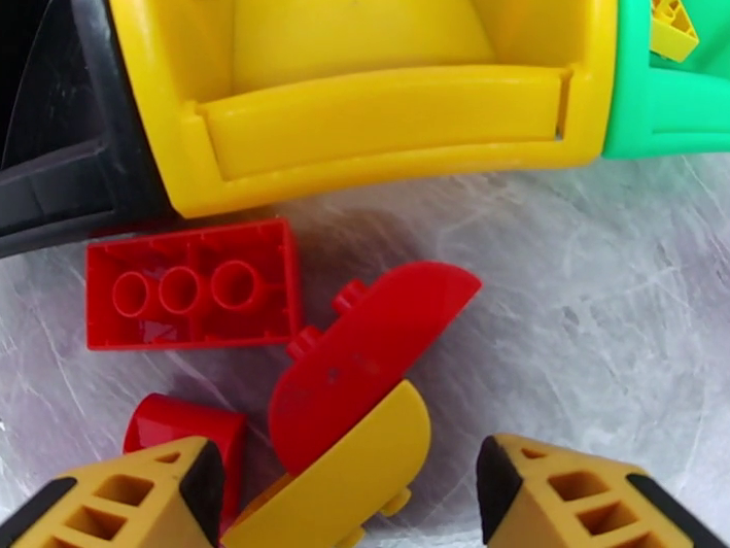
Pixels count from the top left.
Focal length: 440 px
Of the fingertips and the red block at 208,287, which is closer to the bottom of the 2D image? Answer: The fingertips are closer to the bottom edge than the red block at 208,287.
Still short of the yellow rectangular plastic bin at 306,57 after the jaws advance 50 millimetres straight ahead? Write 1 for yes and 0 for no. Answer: 1
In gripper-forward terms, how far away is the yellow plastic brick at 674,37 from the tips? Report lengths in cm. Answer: 9.9 centimetres ahead.
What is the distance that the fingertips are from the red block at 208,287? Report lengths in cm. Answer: The fingertips are 5.9 centimetres from the red block at 208,287.
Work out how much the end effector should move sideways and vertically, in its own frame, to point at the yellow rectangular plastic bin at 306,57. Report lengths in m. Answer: Aligning the claw with the yellow rectangular plastic bin at 306,57 in the gripper's own frame takes 0.019 metres left and 0.078 metres up.
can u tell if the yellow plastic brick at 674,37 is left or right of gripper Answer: Going by the photo, right.
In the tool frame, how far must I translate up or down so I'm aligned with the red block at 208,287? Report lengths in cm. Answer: The TCP, moving up or down in the gripper's own frame to center on the red block at 208,287, needs to go 2.3 centimetres up.
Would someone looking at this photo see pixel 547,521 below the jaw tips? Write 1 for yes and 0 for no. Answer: 1.
